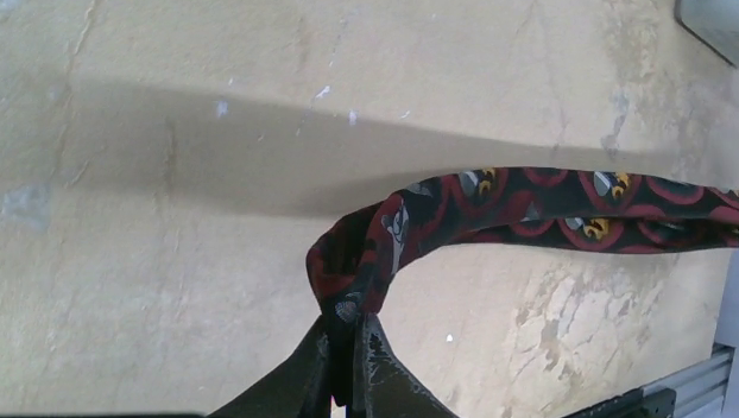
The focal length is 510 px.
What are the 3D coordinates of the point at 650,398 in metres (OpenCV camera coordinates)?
(0.312, 0.210, 0.546)

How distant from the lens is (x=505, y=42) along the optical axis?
33.7cm

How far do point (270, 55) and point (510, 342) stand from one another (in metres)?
0.274

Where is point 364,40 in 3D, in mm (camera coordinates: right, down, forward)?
(-3, -87, 271)

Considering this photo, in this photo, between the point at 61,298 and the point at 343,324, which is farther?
the point at 61,298

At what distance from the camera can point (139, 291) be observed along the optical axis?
21.8 centimetres

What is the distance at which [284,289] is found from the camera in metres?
0.261

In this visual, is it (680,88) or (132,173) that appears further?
(680,88)

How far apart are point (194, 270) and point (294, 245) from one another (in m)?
0.052

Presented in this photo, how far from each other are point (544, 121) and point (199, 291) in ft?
0.883

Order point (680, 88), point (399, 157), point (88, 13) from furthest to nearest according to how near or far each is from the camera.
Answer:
point (680, 88)
point (399, 157)
point (88, 13)

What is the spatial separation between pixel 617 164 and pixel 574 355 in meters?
0.174

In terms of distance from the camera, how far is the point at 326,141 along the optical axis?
26.5 cm

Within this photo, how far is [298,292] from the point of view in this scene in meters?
0.266

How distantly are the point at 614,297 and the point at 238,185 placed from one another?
391 mm

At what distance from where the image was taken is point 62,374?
0.203m

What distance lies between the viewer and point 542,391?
16.70 inches

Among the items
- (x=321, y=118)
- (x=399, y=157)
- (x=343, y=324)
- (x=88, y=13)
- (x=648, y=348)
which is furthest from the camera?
(x=648, y=348)

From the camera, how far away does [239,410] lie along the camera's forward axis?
0.259 feet

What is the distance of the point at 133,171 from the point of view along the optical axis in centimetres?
21.1

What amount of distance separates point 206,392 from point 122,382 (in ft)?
0.128

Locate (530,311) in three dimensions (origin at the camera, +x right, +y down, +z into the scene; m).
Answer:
(0.127, 0.081, 0.396)

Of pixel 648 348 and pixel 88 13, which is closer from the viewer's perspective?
pixel 88 13
